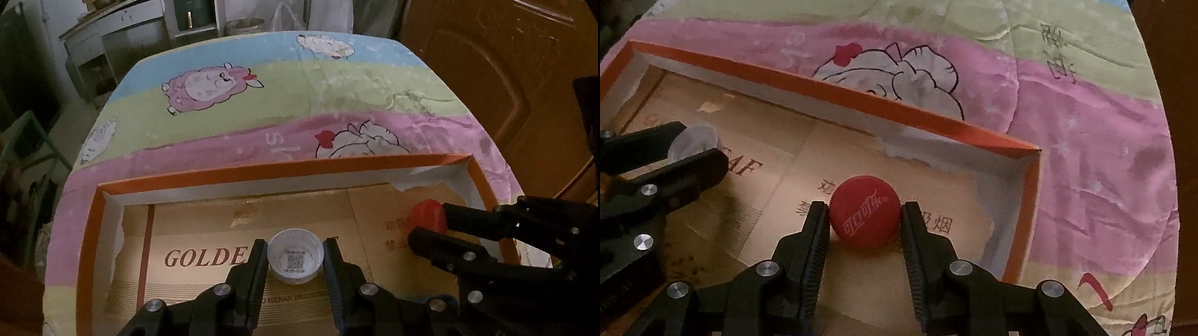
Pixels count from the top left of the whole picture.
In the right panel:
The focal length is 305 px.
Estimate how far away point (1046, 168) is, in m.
0.142
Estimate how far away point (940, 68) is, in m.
0.181
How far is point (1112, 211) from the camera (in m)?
0.124
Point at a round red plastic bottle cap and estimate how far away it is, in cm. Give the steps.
Location: (866, 212)
Opposite edges: (865, 175), (865, 250)
Apparent size = 250 - 175 = 75 px
Actual size ≈ 3.0 cm
Distance from the camera = focal length × actual size / apparent size = 305 × 3.0 / 75 = 12.2 cm
